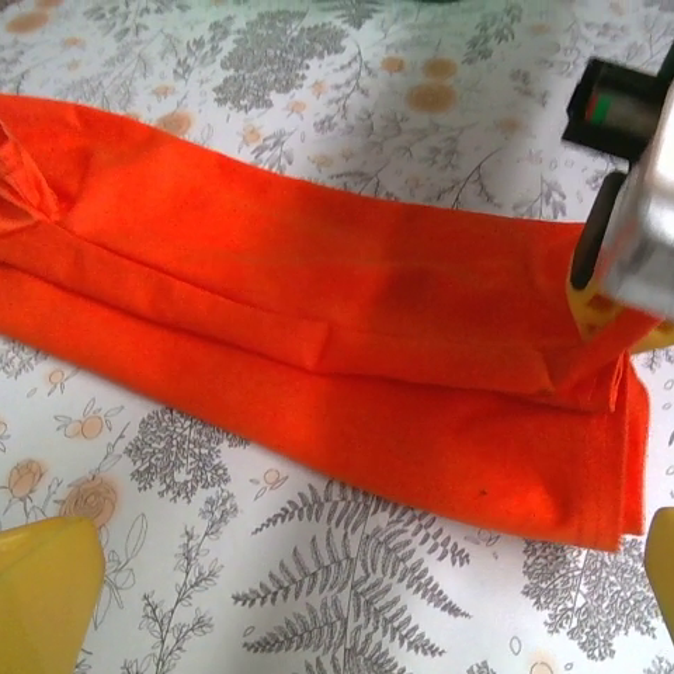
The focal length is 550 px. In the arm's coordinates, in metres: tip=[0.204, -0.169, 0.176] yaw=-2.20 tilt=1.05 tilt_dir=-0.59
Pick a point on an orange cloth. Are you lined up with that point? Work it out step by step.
Orange cloth: at (389, 343)
Spot straight below the gripper: (397, 639)
Error right in the image ≈ 0.002 m
Error up in the image ≈ 0.129 m
Image right, in the arm's axes = (cos(yaw), sin(yaw)) = (cos(-2.20), sin(-2.20)) = (-0.589, -0.808)
Image up, in the arm's axes = (-sin(yaw), cos(yaw)) = (0.808, -0.589)
Move = error right × image right + error up × image up = 0.002 × (-0.589, -0.808) + 0.129 × (0.808, -0.589) = (0.103, -0.078) m
New position = tip + move = (0.204, -0.169) + (0.103, -0.078) = (0.307, -0.247) m
Distance to move = √(0.103² + (-0.078)²) = 0.129 m
Lined up (within 0.02 m)? 0.129 ≥ 0.02, so no
